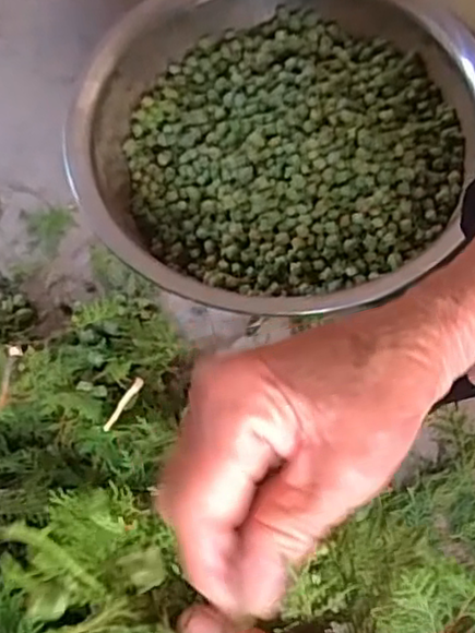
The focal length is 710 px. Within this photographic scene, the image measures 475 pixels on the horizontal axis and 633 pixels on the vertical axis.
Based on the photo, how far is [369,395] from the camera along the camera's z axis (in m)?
0.224

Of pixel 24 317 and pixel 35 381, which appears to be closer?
pixel 35 381

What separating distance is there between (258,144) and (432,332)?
1.994 feet

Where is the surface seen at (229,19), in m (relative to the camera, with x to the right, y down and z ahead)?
(-0.005, -0.347, 0.906)

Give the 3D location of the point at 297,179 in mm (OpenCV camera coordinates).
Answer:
(66, -144, 786)

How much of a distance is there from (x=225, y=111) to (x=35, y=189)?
29.6 centimetres

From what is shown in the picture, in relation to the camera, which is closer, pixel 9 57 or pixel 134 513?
pixel 134 513

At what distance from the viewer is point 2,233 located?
98.2cm

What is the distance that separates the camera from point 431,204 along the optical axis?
0.782 meters

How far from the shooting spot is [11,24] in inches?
44.31

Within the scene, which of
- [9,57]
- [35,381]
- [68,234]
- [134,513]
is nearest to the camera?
[134,513]

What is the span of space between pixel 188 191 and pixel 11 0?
49.7cm

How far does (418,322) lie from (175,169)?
0.664 m

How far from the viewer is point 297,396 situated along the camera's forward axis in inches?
8.69

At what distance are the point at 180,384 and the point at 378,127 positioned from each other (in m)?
0.360

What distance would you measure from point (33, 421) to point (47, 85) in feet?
1.660

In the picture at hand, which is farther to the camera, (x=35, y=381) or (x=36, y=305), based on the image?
(x=36, y=305)

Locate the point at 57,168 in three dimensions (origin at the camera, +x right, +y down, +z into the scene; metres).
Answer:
(-0.233, -0.189, 1.007)

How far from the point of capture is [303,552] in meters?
0.223

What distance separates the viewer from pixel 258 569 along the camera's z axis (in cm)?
22.1

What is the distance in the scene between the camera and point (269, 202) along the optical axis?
0.799 metres

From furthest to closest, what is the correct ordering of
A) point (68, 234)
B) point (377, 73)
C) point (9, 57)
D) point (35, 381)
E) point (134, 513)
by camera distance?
point (9, 57) > point (68, 234) > point (377, 73) > point (35, 381) > point (134, 513)

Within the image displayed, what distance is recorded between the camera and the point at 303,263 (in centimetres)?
78.2
